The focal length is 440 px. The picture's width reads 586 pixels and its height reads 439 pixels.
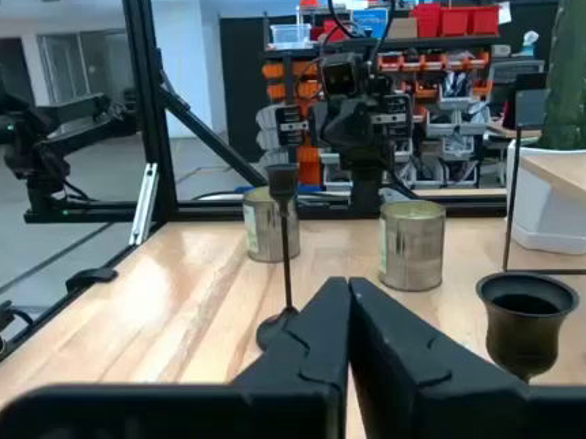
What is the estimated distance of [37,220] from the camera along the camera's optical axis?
842 mm

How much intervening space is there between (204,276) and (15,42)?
4.80 metres

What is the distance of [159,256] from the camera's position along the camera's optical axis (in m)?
0.66

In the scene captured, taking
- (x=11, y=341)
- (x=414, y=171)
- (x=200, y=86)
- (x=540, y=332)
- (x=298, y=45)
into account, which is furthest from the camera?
(x=200, y=86)

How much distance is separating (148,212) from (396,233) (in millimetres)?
438

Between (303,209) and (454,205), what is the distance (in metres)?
0.26

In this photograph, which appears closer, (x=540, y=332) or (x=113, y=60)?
(x=540, y=332)

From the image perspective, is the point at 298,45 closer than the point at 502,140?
No

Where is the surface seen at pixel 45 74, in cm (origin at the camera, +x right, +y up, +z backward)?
(-243.0, 143.0, -434.8)

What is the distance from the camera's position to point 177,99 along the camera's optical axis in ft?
2.44

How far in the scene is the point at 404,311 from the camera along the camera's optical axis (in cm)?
8.2

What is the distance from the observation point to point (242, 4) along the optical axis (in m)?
4.60

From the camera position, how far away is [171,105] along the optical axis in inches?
29.27

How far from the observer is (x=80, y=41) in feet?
14.18

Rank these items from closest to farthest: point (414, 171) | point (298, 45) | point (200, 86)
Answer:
point (414, 171)
point (298, 45)
point (200, 86)

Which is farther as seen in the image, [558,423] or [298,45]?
[298,45]

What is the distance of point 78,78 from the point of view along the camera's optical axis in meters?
4.40

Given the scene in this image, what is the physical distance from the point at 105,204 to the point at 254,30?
3820 mm

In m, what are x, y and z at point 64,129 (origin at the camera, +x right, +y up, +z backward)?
(-0.430, 0.169, -0.834)

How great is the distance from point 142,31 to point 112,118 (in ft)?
0.68

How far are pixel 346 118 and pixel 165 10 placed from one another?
194.25 inches

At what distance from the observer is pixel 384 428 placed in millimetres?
74

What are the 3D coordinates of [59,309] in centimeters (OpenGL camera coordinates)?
(-27.6, -10.6, -52.2)
